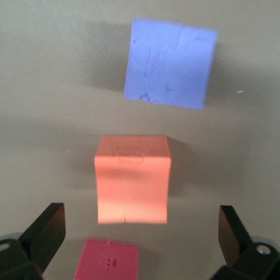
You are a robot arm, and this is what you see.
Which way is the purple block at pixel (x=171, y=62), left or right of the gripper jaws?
Right
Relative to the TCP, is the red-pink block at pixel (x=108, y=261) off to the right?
No
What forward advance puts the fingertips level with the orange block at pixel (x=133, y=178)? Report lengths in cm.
5.4 cm
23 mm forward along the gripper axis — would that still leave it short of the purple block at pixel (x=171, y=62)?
Yes
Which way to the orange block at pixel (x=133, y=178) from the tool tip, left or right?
Left
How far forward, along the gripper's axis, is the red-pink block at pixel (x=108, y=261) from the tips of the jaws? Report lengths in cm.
9.7 cm
